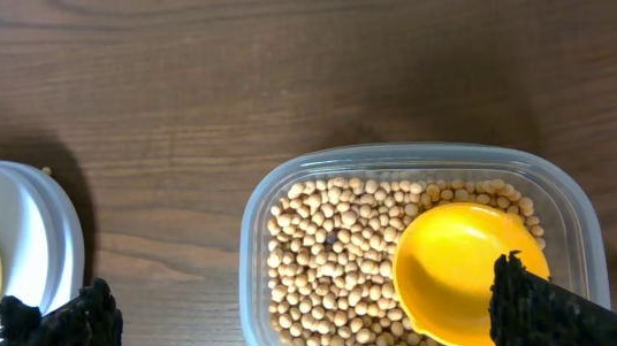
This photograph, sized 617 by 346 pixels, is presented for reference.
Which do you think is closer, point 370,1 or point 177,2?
point 370,1

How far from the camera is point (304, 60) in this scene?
0.27m

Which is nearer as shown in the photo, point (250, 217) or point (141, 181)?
point (250, 217)

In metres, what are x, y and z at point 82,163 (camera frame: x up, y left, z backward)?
(0.007, 0.182, -0.292)

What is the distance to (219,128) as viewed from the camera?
0.28m

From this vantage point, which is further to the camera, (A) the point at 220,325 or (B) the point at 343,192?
(A) the point at 220,325

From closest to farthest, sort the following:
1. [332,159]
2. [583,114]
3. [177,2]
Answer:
[332,159] < [583,114] < [177,2]

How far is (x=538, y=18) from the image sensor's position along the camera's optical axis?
0.814ft

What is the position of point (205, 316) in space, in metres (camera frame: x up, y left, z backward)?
(-0.101, 0.072, -0.258)

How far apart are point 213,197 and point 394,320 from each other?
5.80 inches

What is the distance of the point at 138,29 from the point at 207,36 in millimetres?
63

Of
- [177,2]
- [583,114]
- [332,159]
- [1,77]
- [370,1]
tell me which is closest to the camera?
[332,159]

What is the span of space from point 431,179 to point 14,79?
35.4 cm

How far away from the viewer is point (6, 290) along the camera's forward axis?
242 millimetres

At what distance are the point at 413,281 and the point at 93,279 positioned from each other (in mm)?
235

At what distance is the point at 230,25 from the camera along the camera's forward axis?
0.937ft

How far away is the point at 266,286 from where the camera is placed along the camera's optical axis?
0.623ft

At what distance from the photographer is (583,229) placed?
162 mm

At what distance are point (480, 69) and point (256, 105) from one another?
154 millimetres

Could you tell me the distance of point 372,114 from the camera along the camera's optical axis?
0.26 m

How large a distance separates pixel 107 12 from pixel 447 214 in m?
0.31

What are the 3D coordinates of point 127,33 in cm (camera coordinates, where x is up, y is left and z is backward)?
(11.5, 14.9, -30.1)

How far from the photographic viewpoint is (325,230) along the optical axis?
0.20 m
